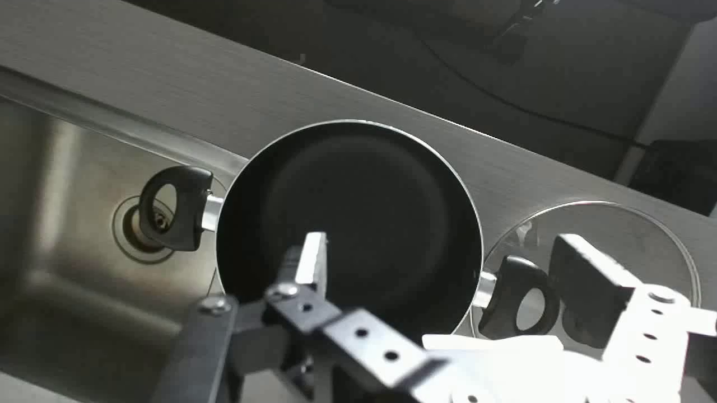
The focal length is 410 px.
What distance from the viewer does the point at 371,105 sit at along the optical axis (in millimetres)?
453

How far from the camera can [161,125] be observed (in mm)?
479

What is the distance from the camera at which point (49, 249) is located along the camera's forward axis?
718 mm

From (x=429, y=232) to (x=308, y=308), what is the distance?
356 millimetres

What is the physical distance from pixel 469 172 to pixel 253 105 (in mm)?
254

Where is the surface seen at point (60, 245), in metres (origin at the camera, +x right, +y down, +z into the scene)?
(-0.520, 0.074, 0.716)

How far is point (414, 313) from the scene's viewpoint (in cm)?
44.9

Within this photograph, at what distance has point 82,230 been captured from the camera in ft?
2.324

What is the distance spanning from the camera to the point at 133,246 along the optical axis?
0.707m

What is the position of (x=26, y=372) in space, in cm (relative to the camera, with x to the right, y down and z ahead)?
(-50.1, 25.6, 62.0)

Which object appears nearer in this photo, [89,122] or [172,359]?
[172,359]

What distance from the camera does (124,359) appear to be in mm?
666

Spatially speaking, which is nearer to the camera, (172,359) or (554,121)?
(172,359)

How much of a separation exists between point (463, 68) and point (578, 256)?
1134mm

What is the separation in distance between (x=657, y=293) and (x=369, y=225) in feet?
1.164

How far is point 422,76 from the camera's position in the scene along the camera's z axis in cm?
118.5

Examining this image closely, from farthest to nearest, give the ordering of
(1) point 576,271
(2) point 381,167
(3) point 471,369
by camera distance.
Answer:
(2) point 381,167, (1) point 576,271, (3) point 471,369

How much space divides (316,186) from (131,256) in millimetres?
442

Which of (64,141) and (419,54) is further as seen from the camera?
(419,54)

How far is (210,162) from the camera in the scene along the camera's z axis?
475 millimetres

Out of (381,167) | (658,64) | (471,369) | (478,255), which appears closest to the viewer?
(471,369)

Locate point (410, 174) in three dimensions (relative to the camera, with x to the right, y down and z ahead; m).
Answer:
(0.055, -0.031, 0.441)

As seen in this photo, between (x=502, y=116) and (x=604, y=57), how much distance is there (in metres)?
0.314
